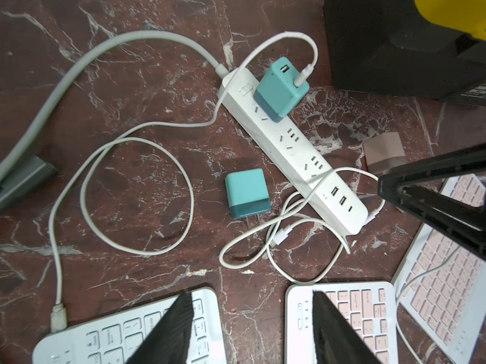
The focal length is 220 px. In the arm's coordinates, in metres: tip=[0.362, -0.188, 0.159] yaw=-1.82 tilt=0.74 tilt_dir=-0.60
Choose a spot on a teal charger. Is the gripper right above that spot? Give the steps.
Teal charger: pixel (279, 89)
Spot straight below the gripper: (210, 259)
Offset right in the image: about 0.051 m
Offset up in the image: about 0.152 m
Image right, in the arm's axes = (cos(yaw), sin(yaw)) = (cos(-1.82), sin(-1.82)) = (-0.247, -0.969)
Image up, in the arm's axes = (-sin(yaw), cos(yaw)) = (0.969, -0.247)
Move = offset right * image right + offset up * image up = 0.051 * (-0.247, -0.969) + 0.152 * (0.969, -0.247) = (0.135, -0.087) m
New position = tip + move = (0.362, -0.188) + (0.135, -0.087) = (0.497, -0.275) m
Distance to move = sqrt(0.135^2 + (-0.087)^2) = 0.161 m
Lined up (within 0.02 m)? 0.161 >= 0.02, so no
